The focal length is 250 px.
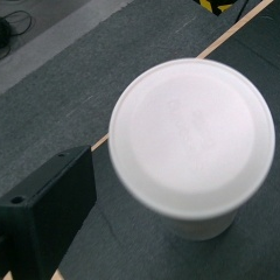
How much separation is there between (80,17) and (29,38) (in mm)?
331

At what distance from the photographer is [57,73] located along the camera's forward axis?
147.5 cm

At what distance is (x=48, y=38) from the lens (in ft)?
5.31

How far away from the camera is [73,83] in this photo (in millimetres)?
1421

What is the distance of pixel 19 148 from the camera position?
1330 mm

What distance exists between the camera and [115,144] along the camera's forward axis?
3.62 inches

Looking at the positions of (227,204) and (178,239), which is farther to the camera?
(178,239)

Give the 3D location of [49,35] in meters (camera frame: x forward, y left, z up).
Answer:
(1.629, 0.538, 0.633)

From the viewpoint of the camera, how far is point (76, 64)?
1475mm

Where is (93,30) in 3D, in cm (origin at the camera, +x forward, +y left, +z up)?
(156.1, 26.7, 64.9)

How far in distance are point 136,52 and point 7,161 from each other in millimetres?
856

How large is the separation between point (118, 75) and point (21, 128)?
1.830 feet

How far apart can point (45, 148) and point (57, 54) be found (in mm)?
592

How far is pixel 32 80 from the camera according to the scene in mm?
1503

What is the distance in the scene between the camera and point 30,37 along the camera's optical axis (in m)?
1.67

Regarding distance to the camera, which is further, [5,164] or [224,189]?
[5,164]

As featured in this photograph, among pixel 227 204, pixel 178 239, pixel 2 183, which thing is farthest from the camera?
pixel 2 183
